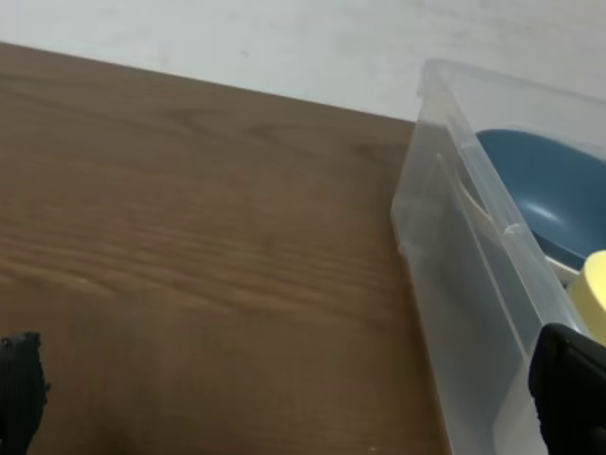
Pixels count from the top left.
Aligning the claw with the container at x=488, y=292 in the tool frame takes 10cm to the right and 9cm down.
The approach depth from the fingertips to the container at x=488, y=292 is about 12cm.
